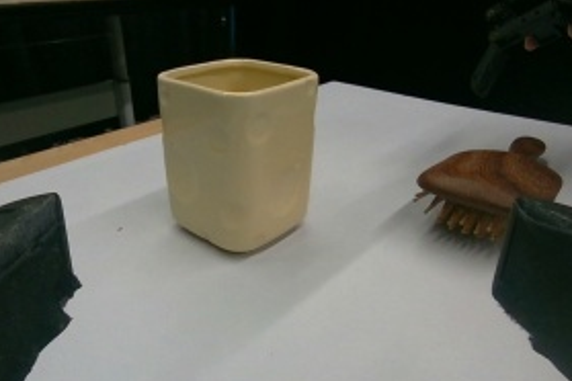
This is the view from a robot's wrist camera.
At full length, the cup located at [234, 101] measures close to 5.4 in.
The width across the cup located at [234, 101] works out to 3.8 in.
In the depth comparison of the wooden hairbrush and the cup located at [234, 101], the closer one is the cup.
